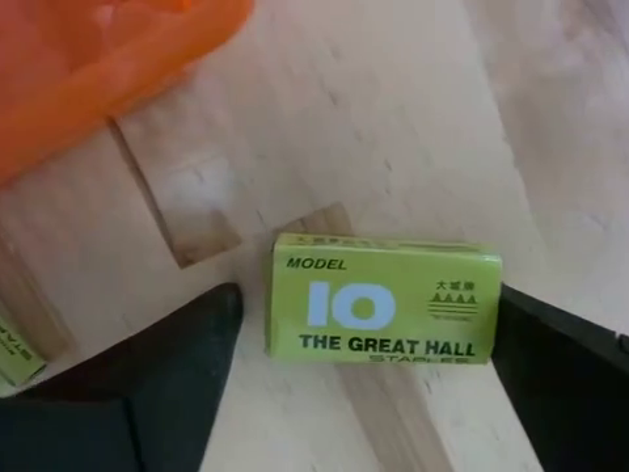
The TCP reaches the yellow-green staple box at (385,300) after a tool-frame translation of 0.00 metres right, 0.01 metres up and 0.01 metres back.
